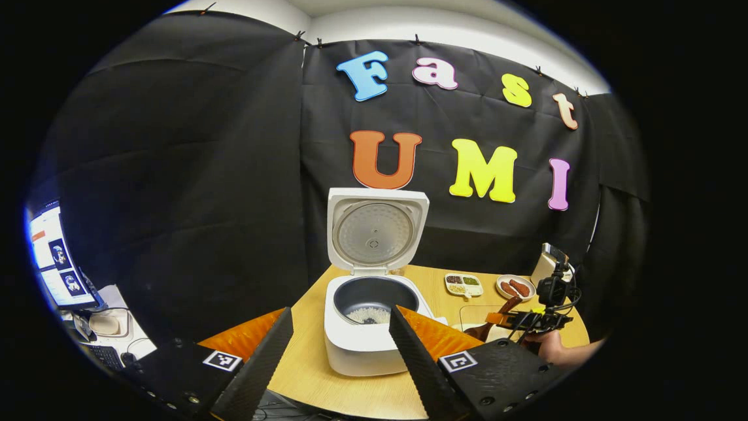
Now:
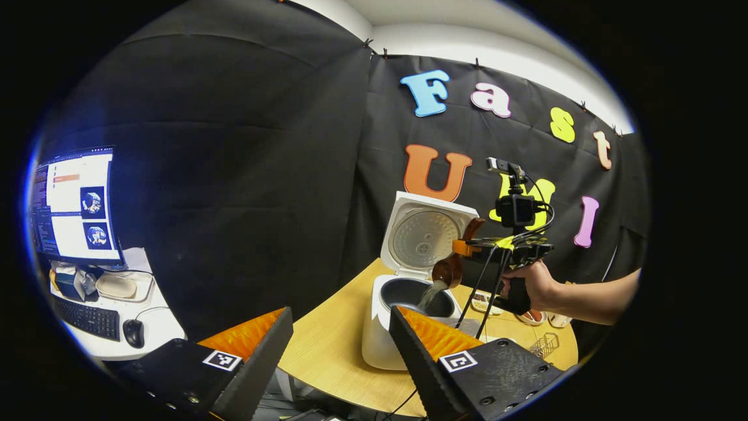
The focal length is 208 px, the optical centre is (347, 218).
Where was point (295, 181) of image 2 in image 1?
[239, 190]
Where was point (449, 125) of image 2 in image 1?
[393, 105]
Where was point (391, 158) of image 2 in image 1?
[336, 149]
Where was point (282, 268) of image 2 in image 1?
[249, 279]
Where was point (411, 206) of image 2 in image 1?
[348, 202]
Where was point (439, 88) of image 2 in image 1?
[378, 69]
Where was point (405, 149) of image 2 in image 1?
[349, 137]
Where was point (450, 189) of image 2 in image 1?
[402, 170]
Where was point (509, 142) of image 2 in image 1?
[459, 113]
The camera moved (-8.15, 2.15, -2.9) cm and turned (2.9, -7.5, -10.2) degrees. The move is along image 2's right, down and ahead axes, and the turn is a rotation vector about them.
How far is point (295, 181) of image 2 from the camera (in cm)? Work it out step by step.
In image 1: (239, 190)
Lens distortion: too large to triangulate
Depth ~ 76.2 cm
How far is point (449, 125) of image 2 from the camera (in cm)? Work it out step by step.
In image 1: (393, 105)
Lens distortion: too large to triangulate
Depth ~ 79.1 cm
